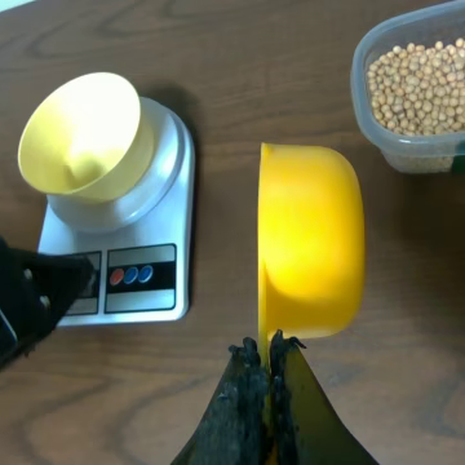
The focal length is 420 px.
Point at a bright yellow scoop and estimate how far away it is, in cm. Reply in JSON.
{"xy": [311, 215], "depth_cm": 10.1}
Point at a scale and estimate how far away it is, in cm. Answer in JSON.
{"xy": [131, 233], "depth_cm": 36.6}
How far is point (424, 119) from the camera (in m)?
0.292
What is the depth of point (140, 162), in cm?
34.9
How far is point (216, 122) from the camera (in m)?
0.417
